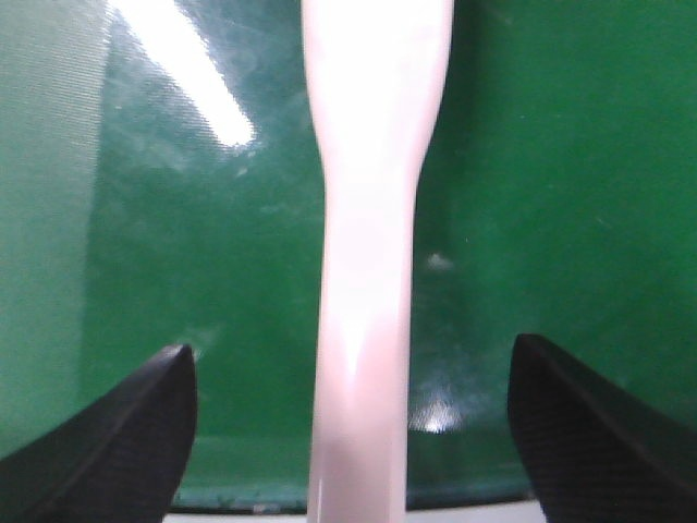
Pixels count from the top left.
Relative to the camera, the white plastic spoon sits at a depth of one hundred forty millimetres.
